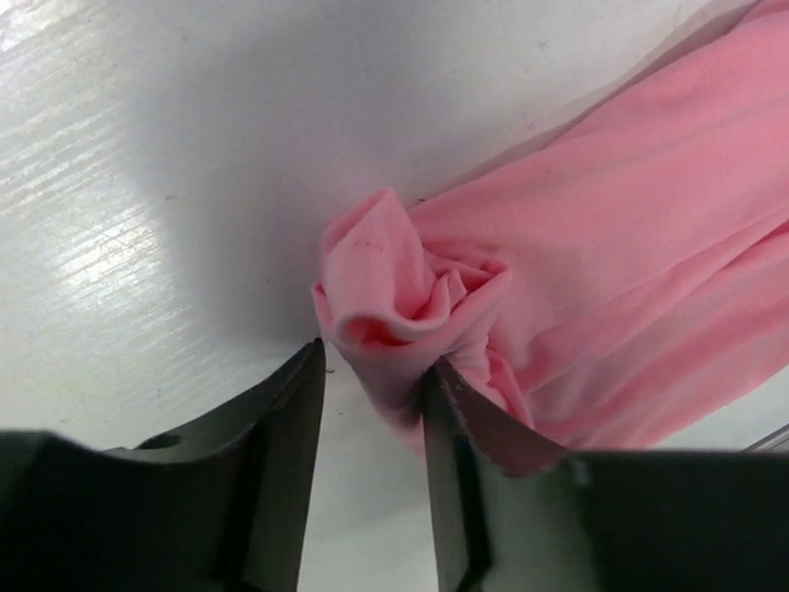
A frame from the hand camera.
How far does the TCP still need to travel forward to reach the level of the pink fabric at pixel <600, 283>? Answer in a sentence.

The approach depth from the fingertips to the pink fabric at pixel <600, 283> is about 3.0 cm.

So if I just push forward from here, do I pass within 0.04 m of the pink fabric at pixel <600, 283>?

No

